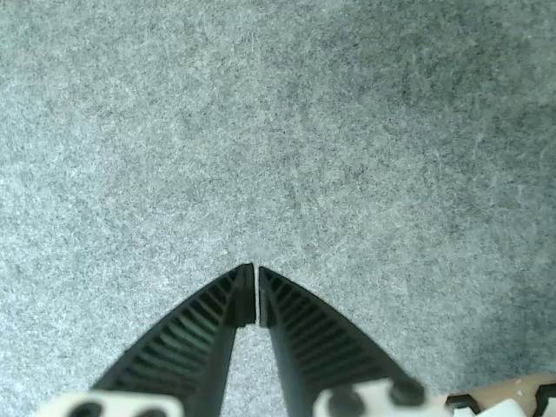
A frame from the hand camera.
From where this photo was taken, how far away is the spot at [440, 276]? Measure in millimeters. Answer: Looks like 242 millimeters.
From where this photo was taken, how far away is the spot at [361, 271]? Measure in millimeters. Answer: Looks like 250 millimeters.
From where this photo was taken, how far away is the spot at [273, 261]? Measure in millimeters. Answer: Looks like 261 millimeters.
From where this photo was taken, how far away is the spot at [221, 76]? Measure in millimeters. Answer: Looks like 245 millimeters.
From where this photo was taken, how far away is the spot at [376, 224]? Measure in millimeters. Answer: Looks like 244 millimeters.
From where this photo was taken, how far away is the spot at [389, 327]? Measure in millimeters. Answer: Looks like 253 millimeters.
